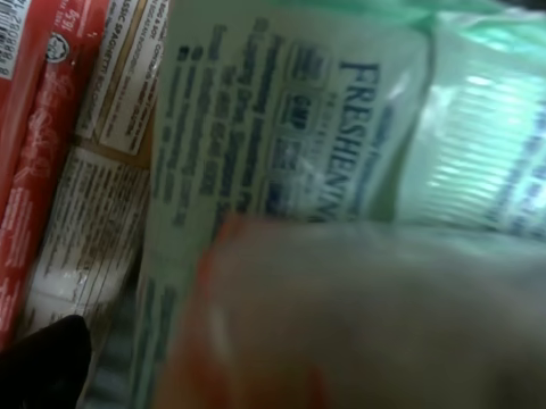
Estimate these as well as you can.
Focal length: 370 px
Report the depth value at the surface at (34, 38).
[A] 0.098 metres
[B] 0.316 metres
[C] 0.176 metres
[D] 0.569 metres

A

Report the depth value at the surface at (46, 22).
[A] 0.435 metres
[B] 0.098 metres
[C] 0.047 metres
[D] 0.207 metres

B

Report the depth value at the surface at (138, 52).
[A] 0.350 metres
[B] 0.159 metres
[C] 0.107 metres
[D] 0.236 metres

C

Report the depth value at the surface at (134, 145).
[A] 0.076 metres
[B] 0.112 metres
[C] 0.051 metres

B

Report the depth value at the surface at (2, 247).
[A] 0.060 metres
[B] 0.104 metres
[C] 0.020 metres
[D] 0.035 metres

B

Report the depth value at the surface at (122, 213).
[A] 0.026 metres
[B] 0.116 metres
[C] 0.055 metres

B

